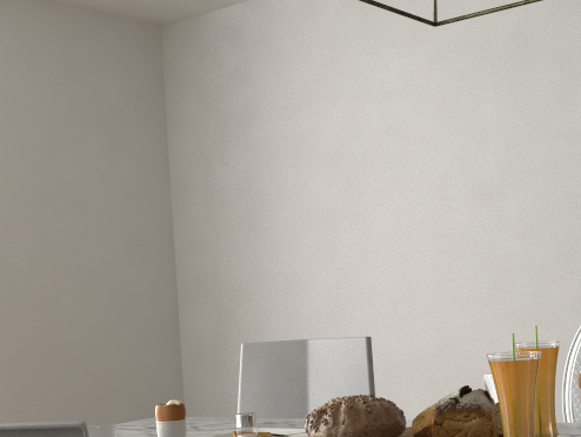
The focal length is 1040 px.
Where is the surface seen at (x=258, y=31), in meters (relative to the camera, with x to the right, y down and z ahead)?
(-0.16, -0.93, 5.26)

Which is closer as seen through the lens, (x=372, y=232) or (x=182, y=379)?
(x=372, y=232)

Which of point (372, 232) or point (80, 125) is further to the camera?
point (80, 125)

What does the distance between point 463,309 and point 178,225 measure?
5.75 ft

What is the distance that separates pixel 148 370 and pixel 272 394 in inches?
107

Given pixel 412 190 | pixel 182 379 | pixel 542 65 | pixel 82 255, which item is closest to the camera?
pixel 542 65

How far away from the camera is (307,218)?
504 centimetres

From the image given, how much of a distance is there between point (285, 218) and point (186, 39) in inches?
45.7

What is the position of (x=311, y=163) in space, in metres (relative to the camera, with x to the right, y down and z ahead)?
(0.10, -0.26, 5.04)

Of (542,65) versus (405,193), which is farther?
(405,193)

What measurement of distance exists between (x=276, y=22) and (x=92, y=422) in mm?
2142

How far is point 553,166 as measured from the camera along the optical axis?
428 cm

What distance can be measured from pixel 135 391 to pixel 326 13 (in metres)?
2.09

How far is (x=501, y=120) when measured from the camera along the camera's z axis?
14.5ft

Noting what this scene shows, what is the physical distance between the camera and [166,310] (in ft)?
18.0

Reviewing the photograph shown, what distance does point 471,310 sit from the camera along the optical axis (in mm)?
4485

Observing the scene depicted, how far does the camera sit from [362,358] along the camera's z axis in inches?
103

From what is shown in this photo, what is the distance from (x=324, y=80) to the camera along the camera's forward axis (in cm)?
500

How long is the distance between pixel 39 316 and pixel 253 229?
44.7 inches

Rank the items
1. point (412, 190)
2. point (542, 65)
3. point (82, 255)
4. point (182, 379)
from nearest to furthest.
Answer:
point (542, 65) < point (412, 190) < point (82, 255) < point (182, 379)

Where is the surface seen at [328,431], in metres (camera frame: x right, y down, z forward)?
(0.06, 0.31, 1.53)

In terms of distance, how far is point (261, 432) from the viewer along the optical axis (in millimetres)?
1894

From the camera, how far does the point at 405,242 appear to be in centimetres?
470
